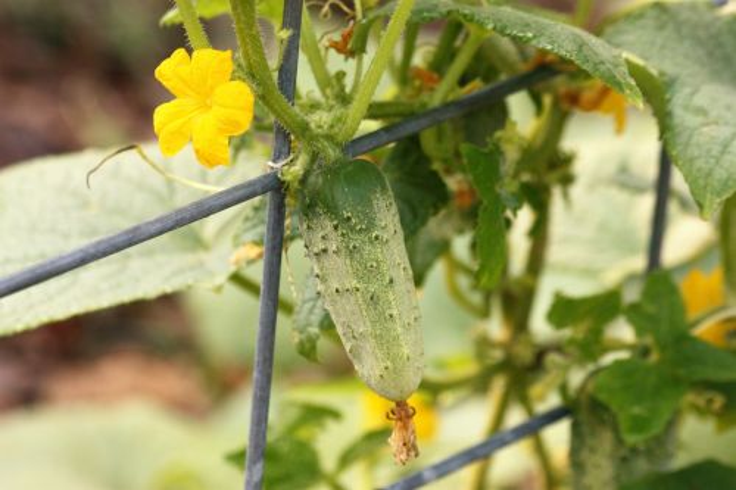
In this photo, of the spot at pixel (555, 171) and the yellow flower at (202, 105), the one closer to the camera is the yellow flower at (202, 105).
Along the camera's viewing axis, the green leaf at (487, 212) is 70.3 cm out.
The green cucumber at (364, 274) has a depth from the camera of 63.9 cm.
From the lens, the spot at pixel (336, 245) is about 64.4 cm away.
The range from the camera to the spot at pixel (202, 274) is 79.3 cm.
Between the green leaf at (487, 212) and the green cucumber at (364, 274), the distance is 8.2 cm.
